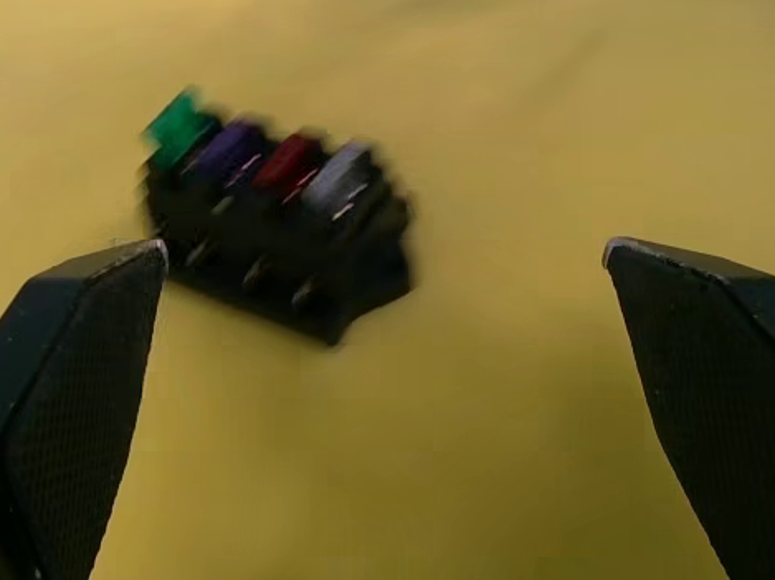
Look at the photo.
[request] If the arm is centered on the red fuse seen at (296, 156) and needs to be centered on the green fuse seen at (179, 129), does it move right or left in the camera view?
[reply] left
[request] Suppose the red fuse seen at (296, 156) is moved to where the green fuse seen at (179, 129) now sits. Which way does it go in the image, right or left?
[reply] left
